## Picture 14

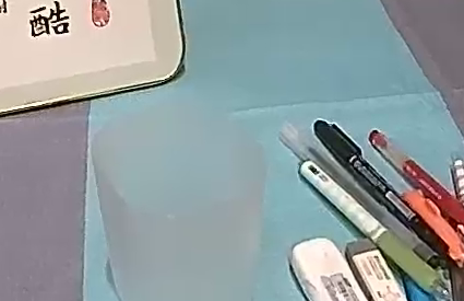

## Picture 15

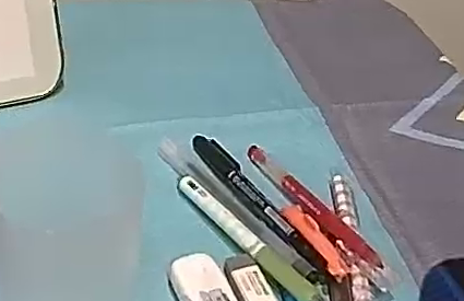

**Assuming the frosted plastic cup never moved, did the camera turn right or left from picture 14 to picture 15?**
right

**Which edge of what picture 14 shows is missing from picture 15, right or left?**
left

